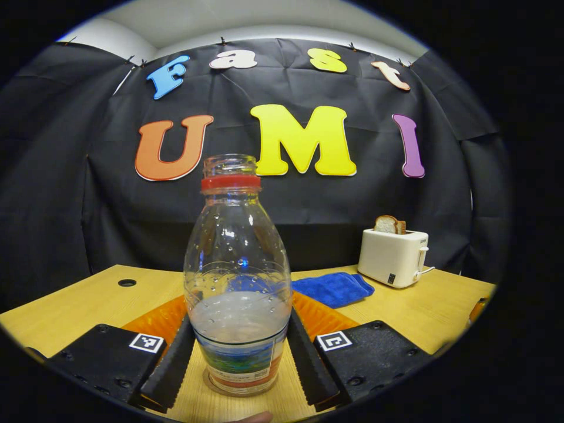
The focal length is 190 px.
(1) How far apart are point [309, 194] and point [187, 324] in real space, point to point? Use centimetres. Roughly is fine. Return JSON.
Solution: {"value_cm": 49}
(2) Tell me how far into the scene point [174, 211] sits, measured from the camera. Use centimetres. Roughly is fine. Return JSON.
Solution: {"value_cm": 48}
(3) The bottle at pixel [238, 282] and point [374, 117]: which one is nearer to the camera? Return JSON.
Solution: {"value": "bottle at pixel [238, 282]"}
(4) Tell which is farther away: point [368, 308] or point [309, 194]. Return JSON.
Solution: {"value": "point [309, 194]"}
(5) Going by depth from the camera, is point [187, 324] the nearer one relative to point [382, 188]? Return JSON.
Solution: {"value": true}
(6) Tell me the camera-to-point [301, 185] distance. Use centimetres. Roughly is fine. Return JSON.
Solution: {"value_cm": 53}
